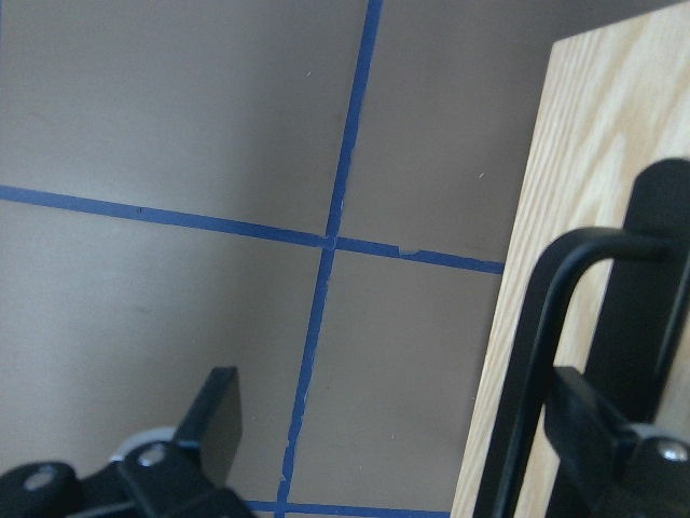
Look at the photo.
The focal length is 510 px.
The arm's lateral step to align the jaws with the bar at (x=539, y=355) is 38 mm right.
